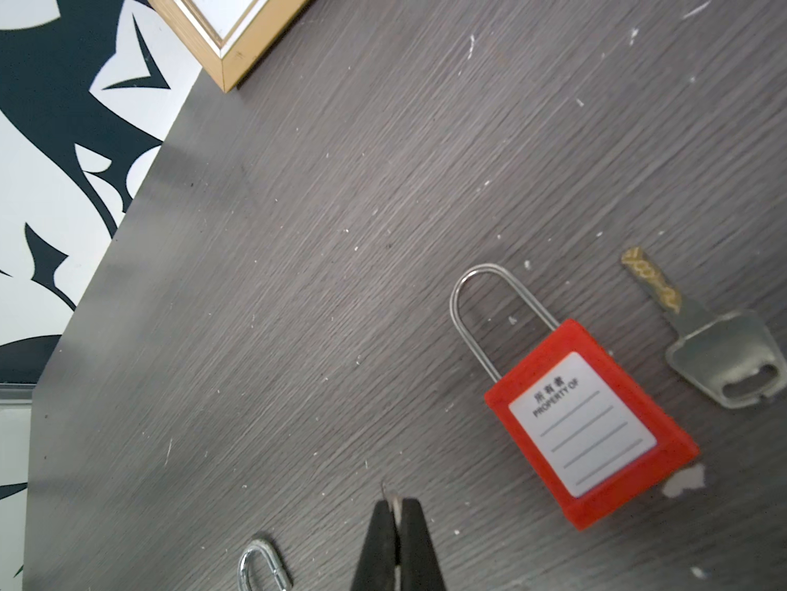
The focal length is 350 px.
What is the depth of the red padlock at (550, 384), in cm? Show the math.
Actual size ≈ 3.8 cm
Edge pixels: (500, 420), (603, 348)
Size in the image = sqrt((603 - 500)^2 + (420 - 348)^2) = 126 px
Distance from the camera = focal length * actual size / size in the image = 350 * 3.8 / 126 = 10.6 cm
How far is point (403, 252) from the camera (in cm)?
17.9
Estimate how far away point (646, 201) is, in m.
0.120
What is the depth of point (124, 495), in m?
0.328
